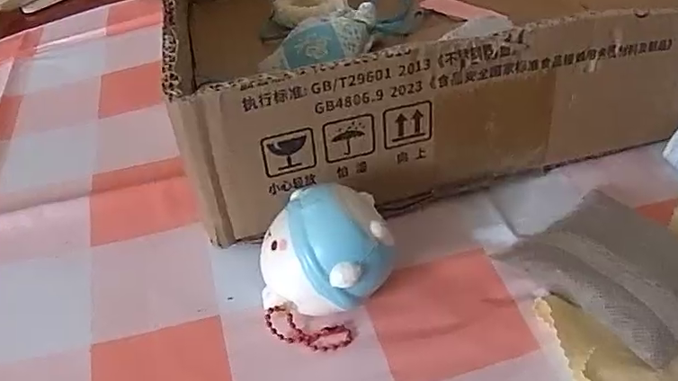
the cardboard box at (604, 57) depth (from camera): 10.6 in
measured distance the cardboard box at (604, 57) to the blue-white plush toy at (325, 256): 5.9 in
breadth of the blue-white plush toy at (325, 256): 1.9 in
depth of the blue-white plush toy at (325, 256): 8.9 in
